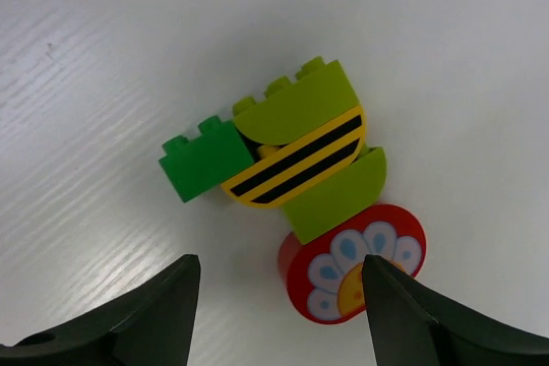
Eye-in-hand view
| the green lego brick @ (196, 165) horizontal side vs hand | left |
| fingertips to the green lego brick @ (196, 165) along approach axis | 3.2 cm |
